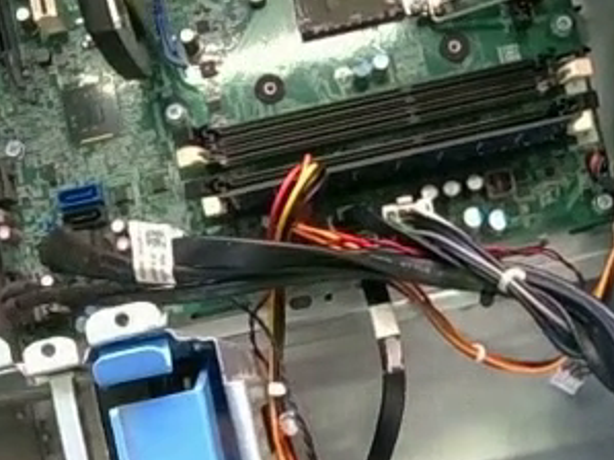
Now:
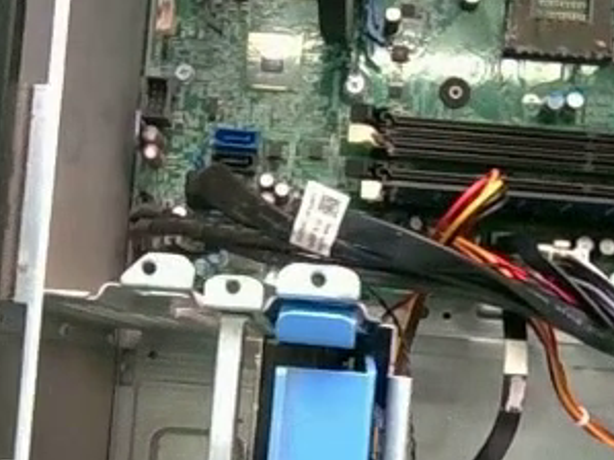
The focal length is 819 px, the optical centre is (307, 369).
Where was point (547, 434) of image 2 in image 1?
[462, 377]
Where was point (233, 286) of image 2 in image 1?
[48, 349]
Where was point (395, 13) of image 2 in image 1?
[189, 33]
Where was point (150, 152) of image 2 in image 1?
[4, 233]
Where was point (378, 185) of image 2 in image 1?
[217, 199]
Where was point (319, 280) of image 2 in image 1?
[123, 320]
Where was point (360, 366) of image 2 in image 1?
[193, 384]
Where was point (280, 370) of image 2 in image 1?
[112, 412]
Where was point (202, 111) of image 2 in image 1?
[42, 180]
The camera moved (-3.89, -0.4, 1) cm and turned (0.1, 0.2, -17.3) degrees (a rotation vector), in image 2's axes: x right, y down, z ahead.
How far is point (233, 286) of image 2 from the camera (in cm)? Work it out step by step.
In image 1: (48, 349)
Lens distortion: small
Corrected for the turn = (48, 349) rotated by (-0.1, -0.2, 17.3) degrees = (62, 274)
Parallax in x = 62 - 233 = -171 px
Pixels from centre = 62 - 307 = -245 px
Depth = (focal length * move right - pixels from centre * move ahead) / parallax = (819 * (-3.89) - (-245) * 1) / (-171) = (-3185.91 - (-245)) / (-171) = -2940.91 / (-171) = 17.2 cm
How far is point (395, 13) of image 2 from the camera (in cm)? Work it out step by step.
In image 1: (189, 33)
Lens distortion: small
Corrected for the turn = (189, 33) rotated by (-0.1, -0.2, 17.3) degrees = (291, 14)
Parallax in x = 291 - 395 = -104 px
Pixels from centre = 291 - 307 = -16 px
Depth = (focal length * move right - pixels from centre * move ahead) / parallax = (819 * (-3.89) - (-16) * 1) / (-104) = (-3185.91 - (-16)) / (-104) = -3169.91 / (-104) = 30.5 cm
